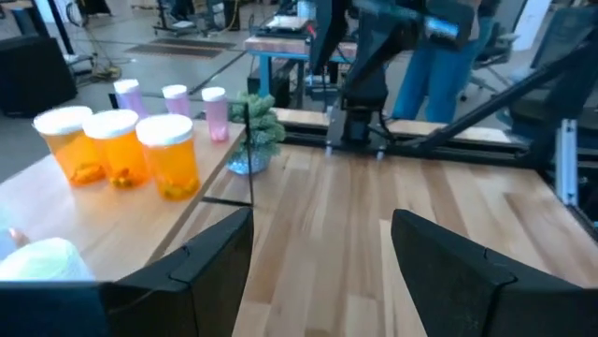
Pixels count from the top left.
Decreasing the gripper's distance from the pink bottle located at (212, 94) requires a lateral move to the left.
The direction the white cap located at (164, 130) must move sideways to be horizontally centred in the image is right.
best vertical move in the frame to get closer to the pink bottle located at (212, 94): up
